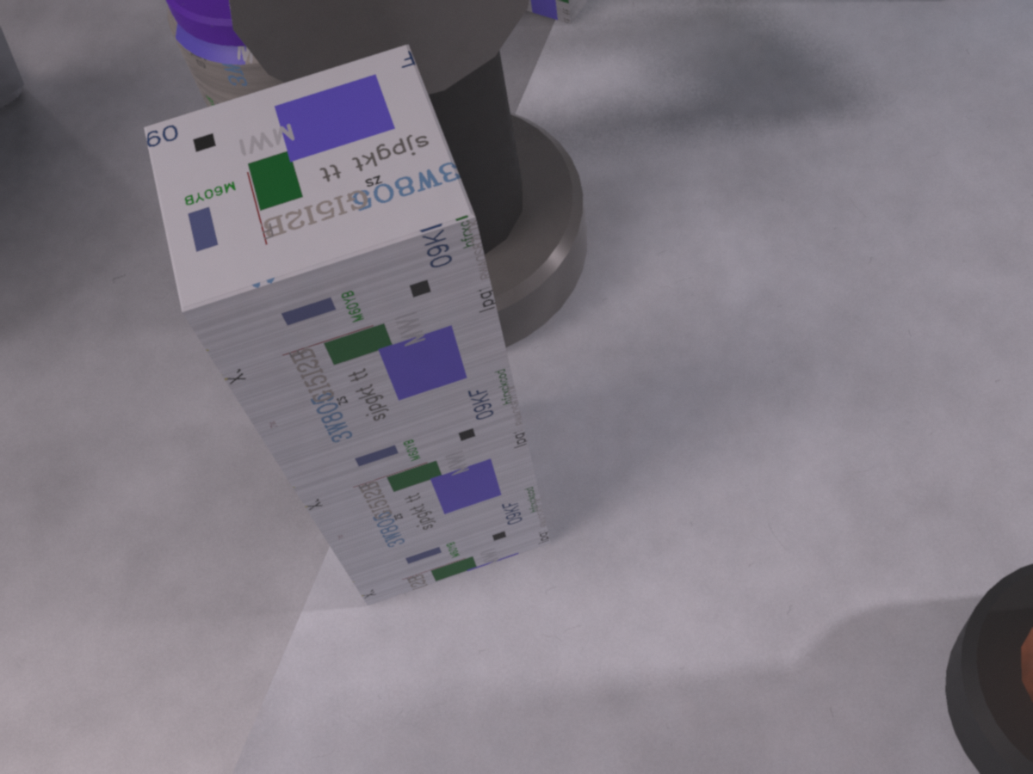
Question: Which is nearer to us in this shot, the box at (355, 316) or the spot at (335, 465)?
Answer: The box at (355, 316)

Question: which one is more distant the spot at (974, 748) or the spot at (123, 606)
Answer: The spot at (123, 606)

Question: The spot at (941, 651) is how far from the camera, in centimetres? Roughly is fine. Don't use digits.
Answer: Forty-two centimetres

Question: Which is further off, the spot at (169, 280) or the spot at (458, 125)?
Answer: The spot at (169, 280)

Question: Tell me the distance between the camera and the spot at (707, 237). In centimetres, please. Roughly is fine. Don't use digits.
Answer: Fifty-two centimetres

